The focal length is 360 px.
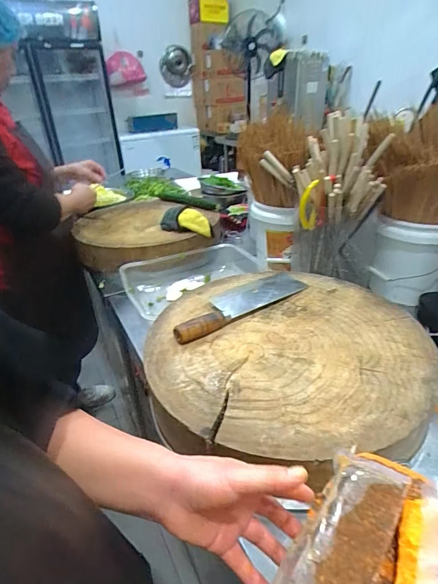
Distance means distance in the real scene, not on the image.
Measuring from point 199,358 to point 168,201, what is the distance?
0.878 m

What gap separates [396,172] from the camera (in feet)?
2.237

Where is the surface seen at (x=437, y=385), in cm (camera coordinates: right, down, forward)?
(29.7, 12.7, 49.0)

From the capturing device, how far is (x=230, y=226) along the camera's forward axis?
1.349m

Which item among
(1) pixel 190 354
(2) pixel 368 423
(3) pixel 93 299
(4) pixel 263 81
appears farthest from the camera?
(4) pixel 263 81

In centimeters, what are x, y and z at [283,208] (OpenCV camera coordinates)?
(15.5, -20.2, 87.1)

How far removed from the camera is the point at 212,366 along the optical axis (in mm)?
550

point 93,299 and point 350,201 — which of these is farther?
point 93,299

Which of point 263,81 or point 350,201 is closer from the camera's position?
point 350,201

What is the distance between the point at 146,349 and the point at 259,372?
0.190 meters

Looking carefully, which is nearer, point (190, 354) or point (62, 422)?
point (62, 422)

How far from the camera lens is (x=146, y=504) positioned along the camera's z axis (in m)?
0.296

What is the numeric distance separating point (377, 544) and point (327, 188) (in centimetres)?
57.5

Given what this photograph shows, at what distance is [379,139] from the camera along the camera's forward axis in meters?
0.694

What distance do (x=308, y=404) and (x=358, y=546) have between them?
0.756 feet

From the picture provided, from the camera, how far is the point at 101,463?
304 mm

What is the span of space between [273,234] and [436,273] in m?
0.375

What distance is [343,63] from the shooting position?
204.3 cm

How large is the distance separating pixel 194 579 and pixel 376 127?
1.236m

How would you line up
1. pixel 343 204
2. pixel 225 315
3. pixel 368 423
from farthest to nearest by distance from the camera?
pixel 343 204 → pixel 225 315 → pixel 368 423

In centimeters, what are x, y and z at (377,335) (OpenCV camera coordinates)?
(25.9, 7.2, 59.0)

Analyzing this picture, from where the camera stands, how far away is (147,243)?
0.984 meters

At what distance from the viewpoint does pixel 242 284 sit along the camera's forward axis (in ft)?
2.452
